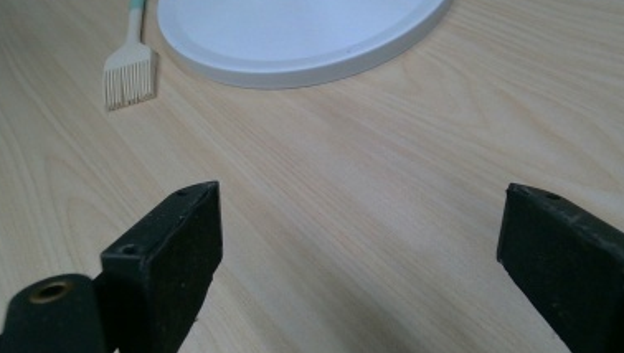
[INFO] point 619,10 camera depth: 187 millimeters
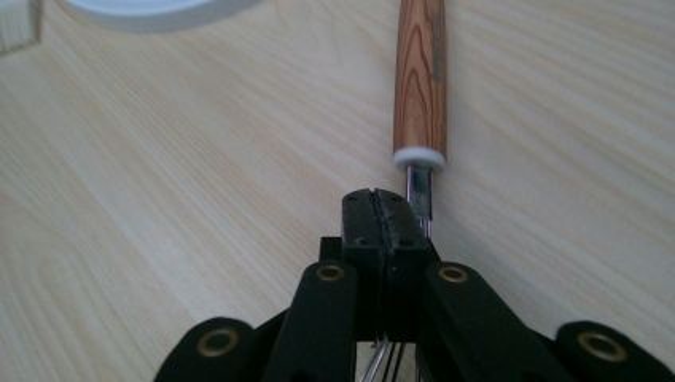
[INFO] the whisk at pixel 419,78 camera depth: 136 millimeters
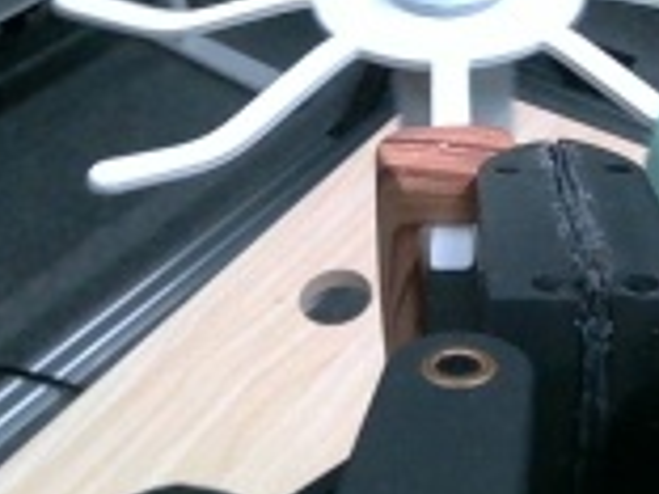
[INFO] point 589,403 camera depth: 82 millimeters
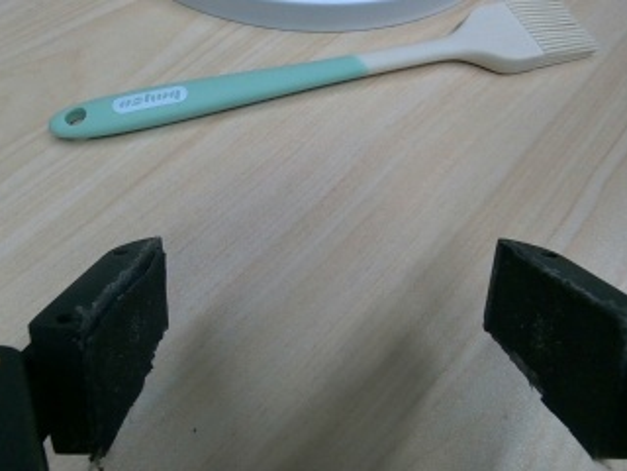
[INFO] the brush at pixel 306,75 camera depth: 149 millimeters
